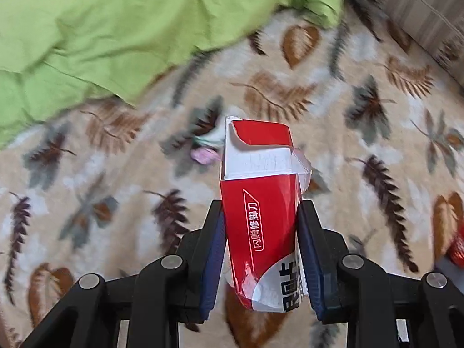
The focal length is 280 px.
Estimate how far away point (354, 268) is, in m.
0.07
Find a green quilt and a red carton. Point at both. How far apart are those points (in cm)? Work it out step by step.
Green quilt: pixel (119, 15), depth ≈ 46.3 cm
Red carton: pixel (262, 207), depth ≈ 11.0 cm
Difference in the image plane ≈ 38.8 cm
Depth difference = 46.3 - 11.0 = 35.3 cm
Distance = sqrt(difference in the image plane^2 + depth difference^2) = sqrt(38.8^2 + 35.3^2) = 52.5 cm
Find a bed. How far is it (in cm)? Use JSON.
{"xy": [378, 125], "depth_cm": 54.3}
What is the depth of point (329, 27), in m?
0.71
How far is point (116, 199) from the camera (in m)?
0.43
